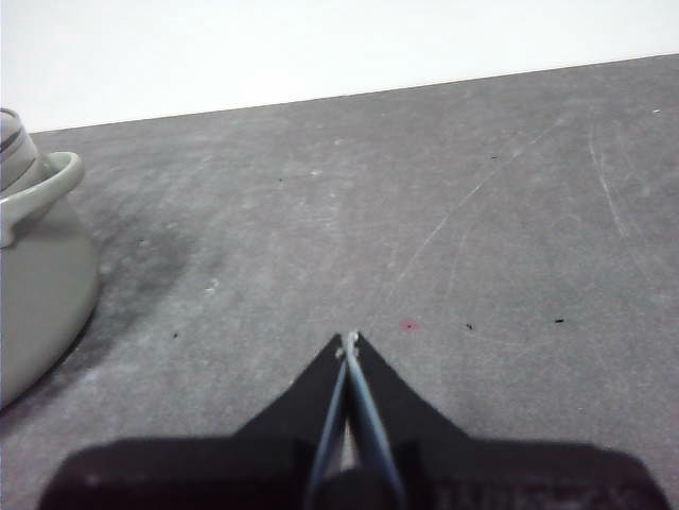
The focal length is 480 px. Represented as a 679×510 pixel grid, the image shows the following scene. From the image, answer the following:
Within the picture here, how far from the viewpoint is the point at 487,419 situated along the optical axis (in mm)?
240

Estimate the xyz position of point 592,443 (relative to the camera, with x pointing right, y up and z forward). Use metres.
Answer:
(0.113, -0.088, 0.222)

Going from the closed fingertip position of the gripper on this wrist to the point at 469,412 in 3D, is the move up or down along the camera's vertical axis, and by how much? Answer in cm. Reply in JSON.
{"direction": "down", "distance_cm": 5.5}

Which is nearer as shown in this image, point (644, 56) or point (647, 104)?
point (647, 104)

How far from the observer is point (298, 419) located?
0.275 ft

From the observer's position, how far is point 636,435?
0.22 metres

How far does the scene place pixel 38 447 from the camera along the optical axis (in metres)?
0.26

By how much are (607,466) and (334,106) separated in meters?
0.69

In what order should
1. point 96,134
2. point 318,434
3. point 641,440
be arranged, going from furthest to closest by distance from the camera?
1. point 96,134
2. point 641,440
3. point 318,434

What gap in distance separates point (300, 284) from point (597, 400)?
203 mm

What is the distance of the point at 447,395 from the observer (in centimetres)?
25.5

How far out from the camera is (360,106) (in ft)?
2.25

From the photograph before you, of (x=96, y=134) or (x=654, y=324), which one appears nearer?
(x=654, y=324)

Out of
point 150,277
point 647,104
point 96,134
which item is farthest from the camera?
point 96,134

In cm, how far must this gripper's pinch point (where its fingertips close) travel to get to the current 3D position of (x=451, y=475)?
8.2

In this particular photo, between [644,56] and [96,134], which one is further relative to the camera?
[96,134]

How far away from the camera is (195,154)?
2.006 ft

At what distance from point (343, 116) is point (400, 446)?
2.050 ft

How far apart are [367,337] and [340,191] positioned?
0.677ft

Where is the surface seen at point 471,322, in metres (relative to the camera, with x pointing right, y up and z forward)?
(0.077, -0.043, 0.297)

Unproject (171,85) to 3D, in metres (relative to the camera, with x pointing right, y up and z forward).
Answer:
(-0.279, 0.265, 0.760)

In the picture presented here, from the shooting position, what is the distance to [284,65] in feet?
2.40

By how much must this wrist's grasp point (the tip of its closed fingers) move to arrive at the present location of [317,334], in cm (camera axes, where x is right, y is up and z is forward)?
(-1.9, -2.6, 17.4)

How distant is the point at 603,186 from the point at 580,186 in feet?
0.06

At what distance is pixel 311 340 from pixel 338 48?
0.54 metres

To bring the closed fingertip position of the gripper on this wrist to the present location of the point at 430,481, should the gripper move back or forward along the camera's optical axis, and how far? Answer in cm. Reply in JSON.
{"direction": "back", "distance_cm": 8.1}

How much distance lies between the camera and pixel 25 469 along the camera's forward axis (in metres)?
0.25
